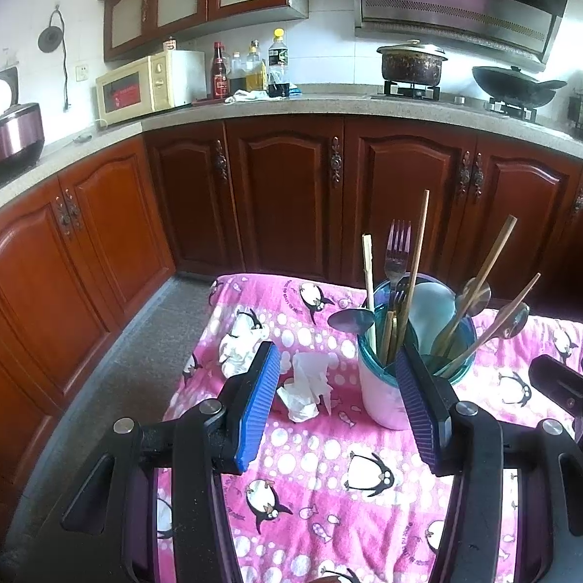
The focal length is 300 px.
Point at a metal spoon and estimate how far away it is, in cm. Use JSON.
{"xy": [350, 321], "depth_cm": 23.7}
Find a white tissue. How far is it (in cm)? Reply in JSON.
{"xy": [301, 393], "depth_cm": 32.8}
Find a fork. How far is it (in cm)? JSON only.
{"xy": [399, 243], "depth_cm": 30.5}
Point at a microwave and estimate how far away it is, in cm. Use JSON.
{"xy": [167, 80], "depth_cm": 93.1}
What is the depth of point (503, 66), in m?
0.965
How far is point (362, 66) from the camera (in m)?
1.123
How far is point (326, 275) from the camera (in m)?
1.170
